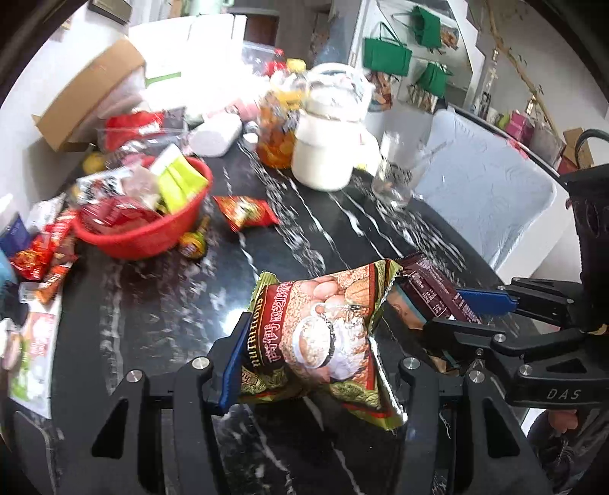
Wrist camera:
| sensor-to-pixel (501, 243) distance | 17.7 inches. |
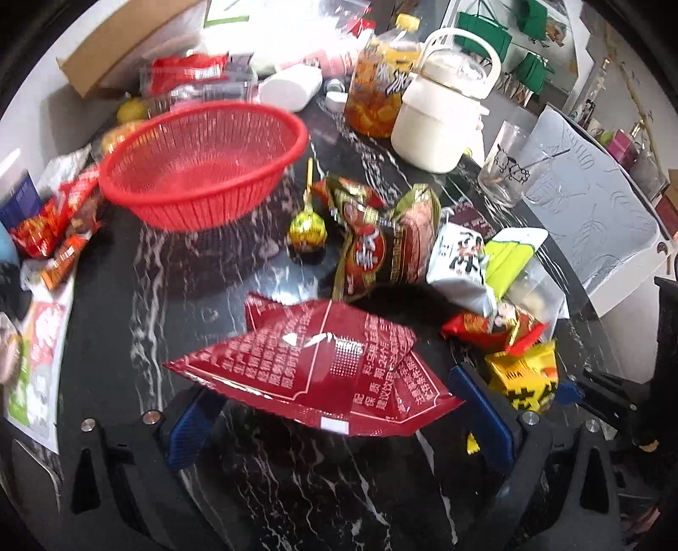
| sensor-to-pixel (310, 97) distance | 13.6 inches. |
